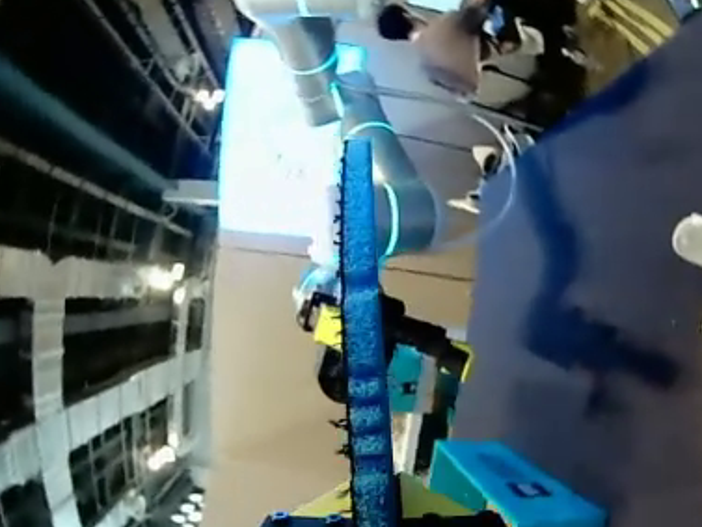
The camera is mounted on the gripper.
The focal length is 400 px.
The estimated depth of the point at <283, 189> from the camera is 80 inches.
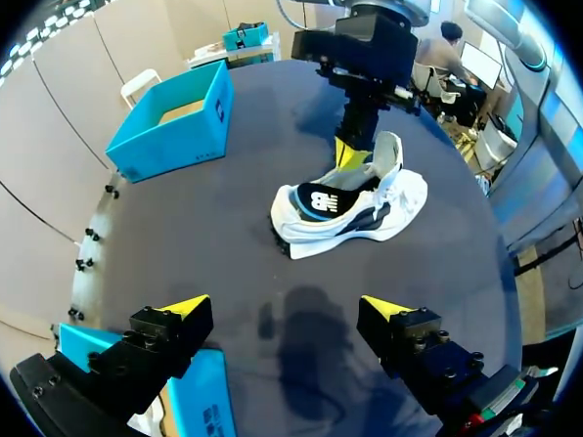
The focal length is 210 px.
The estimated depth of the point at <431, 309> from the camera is 10 inches.
